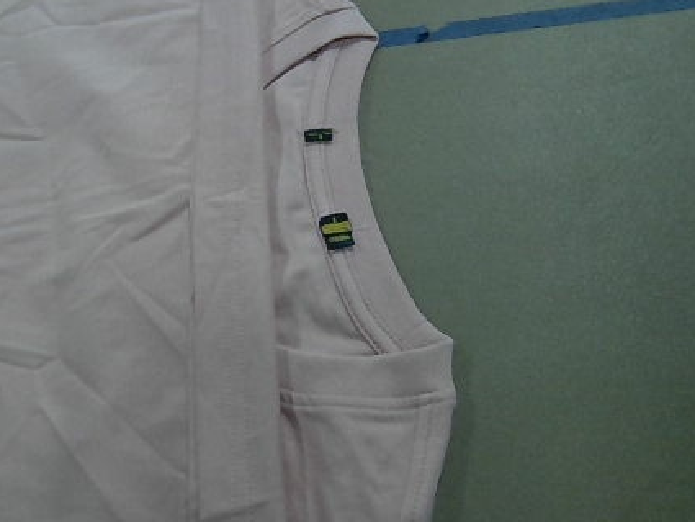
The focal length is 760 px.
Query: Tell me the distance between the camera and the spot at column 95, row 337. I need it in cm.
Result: 29.9 centimeters
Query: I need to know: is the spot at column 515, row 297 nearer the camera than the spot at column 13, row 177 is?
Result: yes
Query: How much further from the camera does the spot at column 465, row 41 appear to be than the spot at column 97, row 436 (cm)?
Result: 6.7 centimeters
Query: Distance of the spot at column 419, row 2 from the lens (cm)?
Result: 36.2 centimeters
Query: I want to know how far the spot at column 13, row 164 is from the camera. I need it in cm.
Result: 34.6 centimeters
